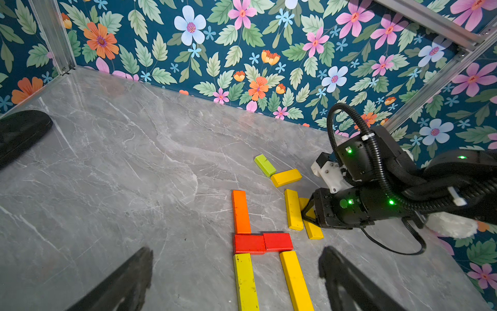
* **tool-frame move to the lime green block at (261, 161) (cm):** right: 5.7 / down: 13.7 / forward: 35.4
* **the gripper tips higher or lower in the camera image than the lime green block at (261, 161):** lower
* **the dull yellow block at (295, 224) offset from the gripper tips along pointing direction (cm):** 21.7
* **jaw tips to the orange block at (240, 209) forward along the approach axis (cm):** 21.5
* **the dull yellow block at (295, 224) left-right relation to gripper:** right
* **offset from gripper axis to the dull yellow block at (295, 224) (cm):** right: 12.4 / down: 21.0
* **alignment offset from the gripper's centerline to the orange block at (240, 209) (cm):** right: 0.1 / down: 16.7
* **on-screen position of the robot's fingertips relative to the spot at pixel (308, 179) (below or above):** below
